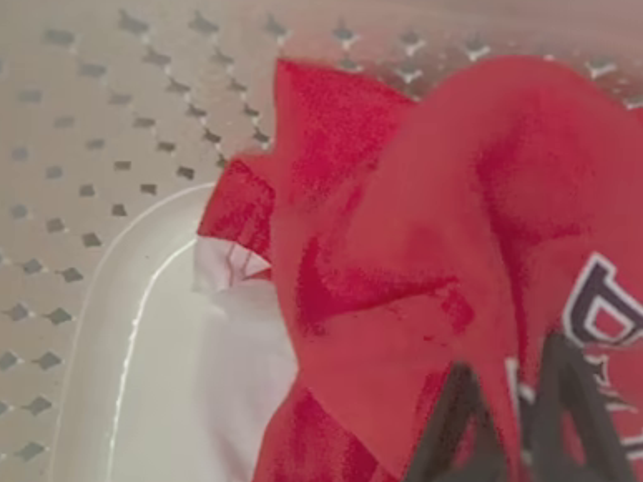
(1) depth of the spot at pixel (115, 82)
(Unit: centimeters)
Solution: ~19 cm
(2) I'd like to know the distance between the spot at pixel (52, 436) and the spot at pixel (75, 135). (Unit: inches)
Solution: ~4 in
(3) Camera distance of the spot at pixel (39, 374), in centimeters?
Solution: ~24 cm
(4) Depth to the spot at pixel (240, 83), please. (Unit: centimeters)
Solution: ~20 cm
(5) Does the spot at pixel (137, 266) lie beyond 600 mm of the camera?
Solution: No
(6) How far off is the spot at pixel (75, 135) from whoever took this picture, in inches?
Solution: ~8 in
